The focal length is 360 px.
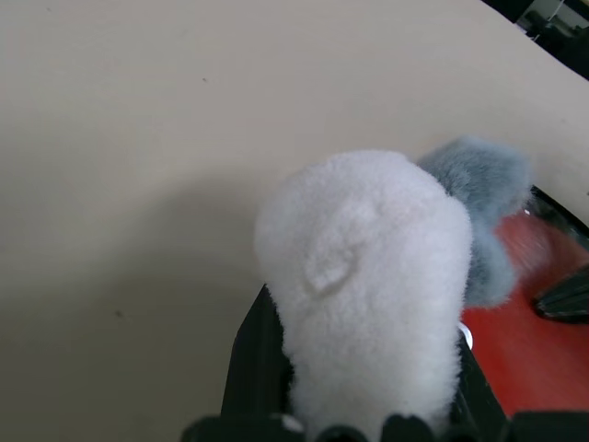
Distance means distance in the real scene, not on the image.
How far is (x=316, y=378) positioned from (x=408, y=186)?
36 millimetres

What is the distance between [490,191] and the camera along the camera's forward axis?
0.093 metres

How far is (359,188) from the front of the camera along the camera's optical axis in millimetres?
65

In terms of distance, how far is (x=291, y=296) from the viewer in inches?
2.53

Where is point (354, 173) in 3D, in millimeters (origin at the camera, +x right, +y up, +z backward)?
(11, 9, -68)

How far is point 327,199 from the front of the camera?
6.7 centimetres

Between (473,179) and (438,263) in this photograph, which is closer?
(438,263)

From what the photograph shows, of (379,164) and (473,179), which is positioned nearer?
(379,164)

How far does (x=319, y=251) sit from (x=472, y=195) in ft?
0.167

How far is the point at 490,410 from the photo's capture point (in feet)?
0.192

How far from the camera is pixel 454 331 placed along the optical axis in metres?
0.060

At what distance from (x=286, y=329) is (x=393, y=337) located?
0.061ft

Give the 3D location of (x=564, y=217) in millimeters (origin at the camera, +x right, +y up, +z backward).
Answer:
(181, 4, -241)

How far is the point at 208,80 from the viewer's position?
0.176 m

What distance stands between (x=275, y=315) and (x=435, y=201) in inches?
1.41

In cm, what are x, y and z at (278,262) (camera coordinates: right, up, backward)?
(-0.3, -0.7, -6.8)

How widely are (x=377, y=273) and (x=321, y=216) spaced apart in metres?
0.014

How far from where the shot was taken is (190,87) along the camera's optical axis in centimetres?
16.8

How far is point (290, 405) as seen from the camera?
0.207 feet
